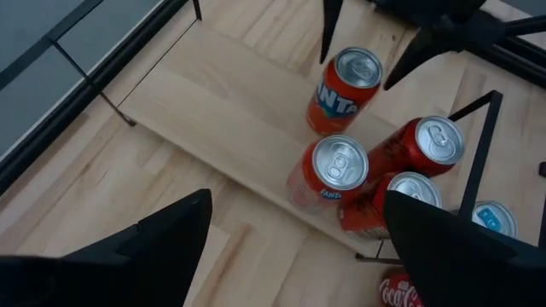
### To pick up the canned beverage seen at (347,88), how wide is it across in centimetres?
around 6.0 cm

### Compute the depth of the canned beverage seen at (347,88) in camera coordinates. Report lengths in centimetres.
around 29.7 cm

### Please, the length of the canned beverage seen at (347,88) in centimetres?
around 12.3 cm

